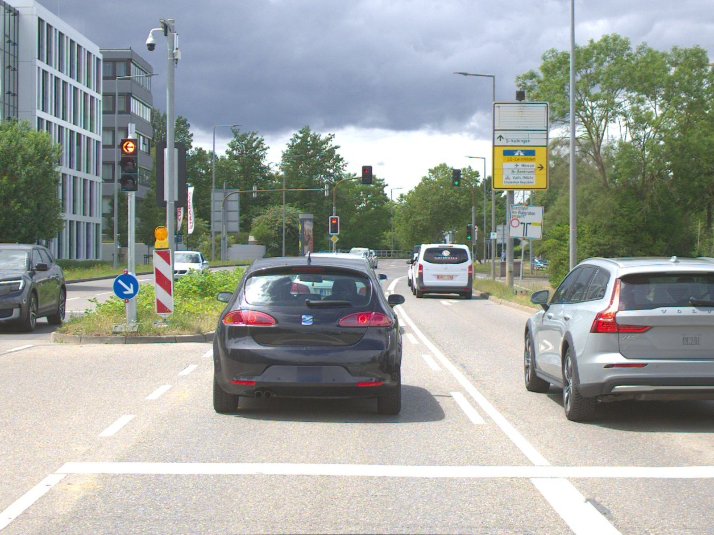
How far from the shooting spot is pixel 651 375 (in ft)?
41.3

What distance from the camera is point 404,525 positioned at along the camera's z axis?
340 inches

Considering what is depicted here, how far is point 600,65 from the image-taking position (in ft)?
256

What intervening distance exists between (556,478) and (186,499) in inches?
102

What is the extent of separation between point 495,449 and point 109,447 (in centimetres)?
298

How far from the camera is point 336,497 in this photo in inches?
373

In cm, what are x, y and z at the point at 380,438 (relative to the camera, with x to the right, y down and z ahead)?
(19, 138, 1242)

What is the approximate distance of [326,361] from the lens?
13.1m

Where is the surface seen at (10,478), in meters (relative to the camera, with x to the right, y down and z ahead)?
(-2.32, 1.40, 10.20)

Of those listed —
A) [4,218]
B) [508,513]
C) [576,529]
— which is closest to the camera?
[576,529]

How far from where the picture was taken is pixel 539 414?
1446 centimetres

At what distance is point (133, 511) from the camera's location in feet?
29.2

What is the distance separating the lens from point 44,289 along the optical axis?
28018 millimetres

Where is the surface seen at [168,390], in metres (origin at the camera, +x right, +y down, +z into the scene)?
(-2.00, 1.30, 16.27)

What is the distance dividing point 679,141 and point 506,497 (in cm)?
6433

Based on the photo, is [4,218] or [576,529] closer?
[576,529]

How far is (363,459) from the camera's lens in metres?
11.2

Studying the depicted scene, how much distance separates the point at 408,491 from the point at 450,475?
77 centimetres

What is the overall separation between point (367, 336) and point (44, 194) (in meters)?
43.3

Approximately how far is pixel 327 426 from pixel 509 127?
159ft

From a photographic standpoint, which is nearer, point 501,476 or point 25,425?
point 501,476

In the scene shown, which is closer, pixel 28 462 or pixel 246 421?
pixel 28 462

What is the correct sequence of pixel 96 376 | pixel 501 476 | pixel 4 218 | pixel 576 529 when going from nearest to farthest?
pixel 576 529 → pixel 501 476 → pixel 96 376 → pixel 4 218
